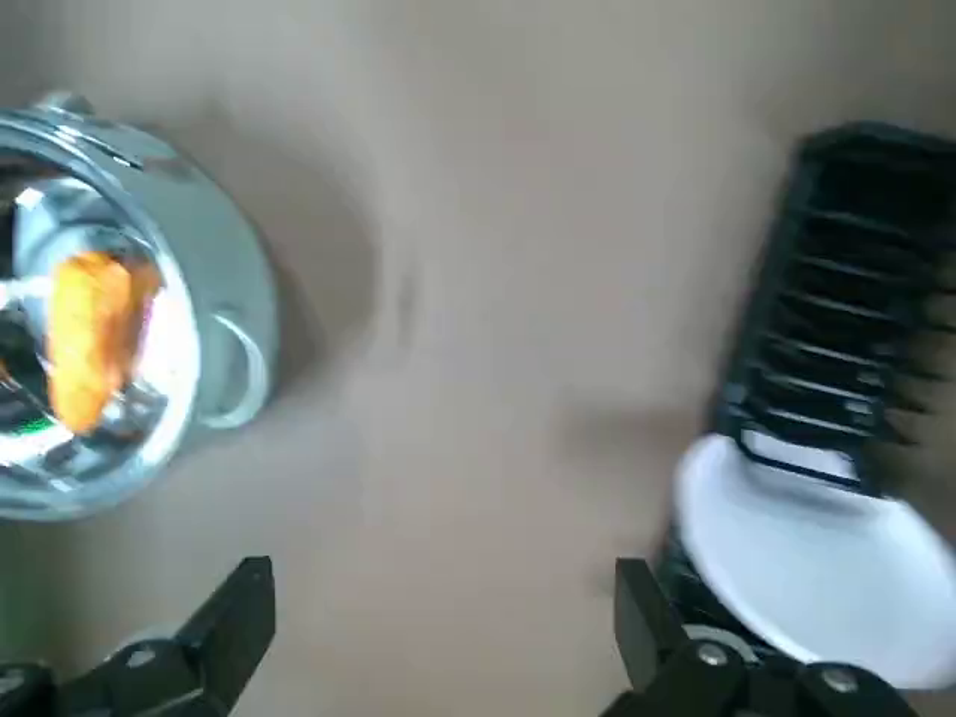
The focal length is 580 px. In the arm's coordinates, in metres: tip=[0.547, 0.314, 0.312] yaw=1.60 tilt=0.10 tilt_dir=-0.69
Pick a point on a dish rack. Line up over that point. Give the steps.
Dish rack: at (847, 287)
Spot straight below the gripper: (496, 353)
Error right in the picture ≈ 0.247 m
Error up in the picture ≈ 0.054 m
Picture right, in the arm's axes = (cos(yaw), sin(yaw)) = (cos(1.60), sin(1.60)) = (-0.029, 1.000)
Picture up, in the arm's axes = (-sin(yaw), cos(yaw)) = (-1.000, -0.029)
Move = error right × picture right + error up × picture up = 0.247 × (-0.029, 1.000) + 0.054 × (-1.000, -0.029) = (-0.061, 0.245) m
Goal = tip + move = (0.547, 0.314) + (-0.061, 0.245) = (0.486, 0.559) m
Distance to move = √((-0.061)² + 0.245²) = 0.252 m
Lined up before moving (within 0.02 m)? 0.252 ≥ 0.02, so no
